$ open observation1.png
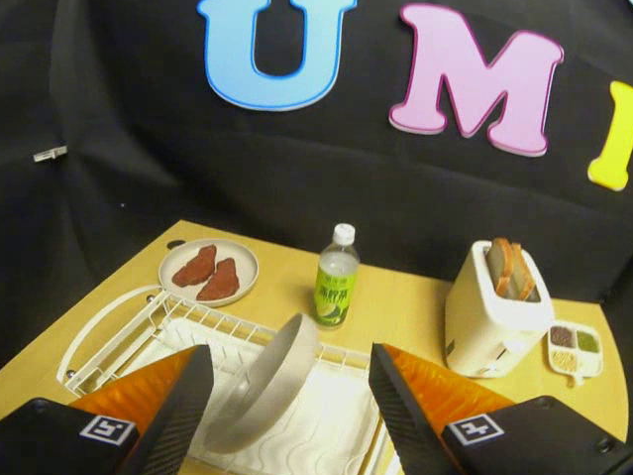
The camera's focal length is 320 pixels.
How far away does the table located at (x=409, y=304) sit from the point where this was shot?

23.6 in.

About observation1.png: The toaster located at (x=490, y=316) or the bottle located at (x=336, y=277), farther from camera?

The bottle.

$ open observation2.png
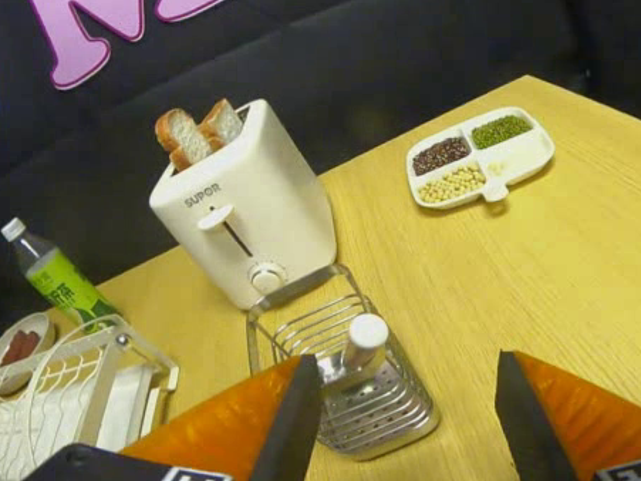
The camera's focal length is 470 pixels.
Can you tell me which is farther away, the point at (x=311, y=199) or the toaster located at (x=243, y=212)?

The point at (x=311, y=199).

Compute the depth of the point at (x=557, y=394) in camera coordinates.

4.2 in.

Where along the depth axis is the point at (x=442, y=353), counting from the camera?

11.6 in.

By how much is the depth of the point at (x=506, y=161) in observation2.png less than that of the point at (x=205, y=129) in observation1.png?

10.3 in.

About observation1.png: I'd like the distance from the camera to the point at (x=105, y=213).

34.0 in.

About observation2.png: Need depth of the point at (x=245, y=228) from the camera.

15.1 in.

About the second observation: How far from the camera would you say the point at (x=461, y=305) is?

12.5 in.

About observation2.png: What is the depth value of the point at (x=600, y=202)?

12.5 in.

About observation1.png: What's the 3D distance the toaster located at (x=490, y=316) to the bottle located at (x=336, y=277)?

9.0 in.

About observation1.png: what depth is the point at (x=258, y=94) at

23.5 in.

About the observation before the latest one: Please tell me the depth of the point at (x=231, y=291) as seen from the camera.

22.4 in.

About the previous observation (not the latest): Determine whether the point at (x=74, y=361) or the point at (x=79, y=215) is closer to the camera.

The point at (x=74, y=361).

